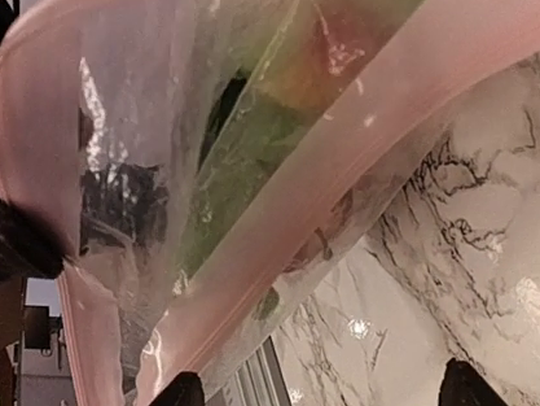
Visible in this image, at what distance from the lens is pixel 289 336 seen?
322 millimetres

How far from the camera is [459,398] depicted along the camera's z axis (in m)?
0.080

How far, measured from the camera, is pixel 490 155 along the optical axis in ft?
0.541

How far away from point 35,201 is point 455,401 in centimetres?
8.9

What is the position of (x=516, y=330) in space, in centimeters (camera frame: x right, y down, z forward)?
(9.2, 5.0, 14.7)

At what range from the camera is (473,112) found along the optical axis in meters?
0.174

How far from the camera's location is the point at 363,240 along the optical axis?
24.5cm

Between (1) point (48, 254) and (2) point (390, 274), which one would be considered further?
(2) point (390, 274)

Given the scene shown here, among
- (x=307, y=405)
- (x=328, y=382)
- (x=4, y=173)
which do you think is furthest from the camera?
(x=307, y=405)

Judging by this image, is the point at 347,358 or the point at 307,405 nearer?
the point at 347,358

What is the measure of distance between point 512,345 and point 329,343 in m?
0.137

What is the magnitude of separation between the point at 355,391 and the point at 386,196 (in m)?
0.114

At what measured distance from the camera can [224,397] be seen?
0.447m

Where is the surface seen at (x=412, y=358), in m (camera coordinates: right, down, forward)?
(0.067, 0.076, 0.200)

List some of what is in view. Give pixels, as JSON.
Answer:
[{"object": "bag", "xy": [207, 79]}]

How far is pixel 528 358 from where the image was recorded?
0.140 metres

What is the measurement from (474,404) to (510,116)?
0.123 m

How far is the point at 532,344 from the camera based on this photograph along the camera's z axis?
0.139m
